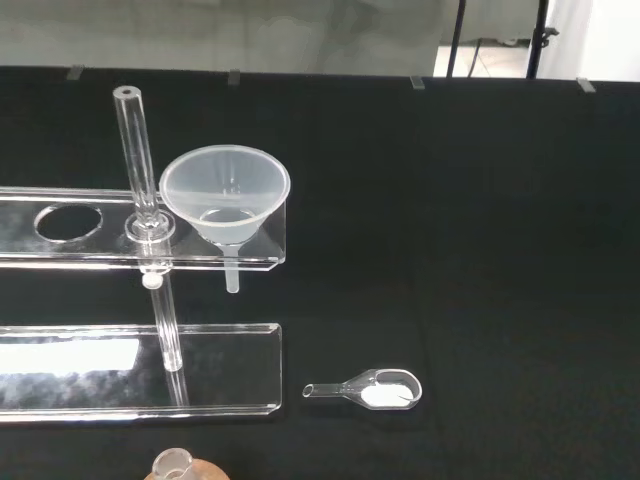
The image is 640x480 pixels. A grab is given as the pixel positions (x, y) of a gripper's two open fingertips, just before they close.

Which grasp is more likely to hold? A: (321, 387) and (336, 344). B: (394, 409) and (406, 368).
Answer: B

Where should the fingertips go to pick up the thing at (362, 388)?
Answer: [[393, 367], [406, 416]]

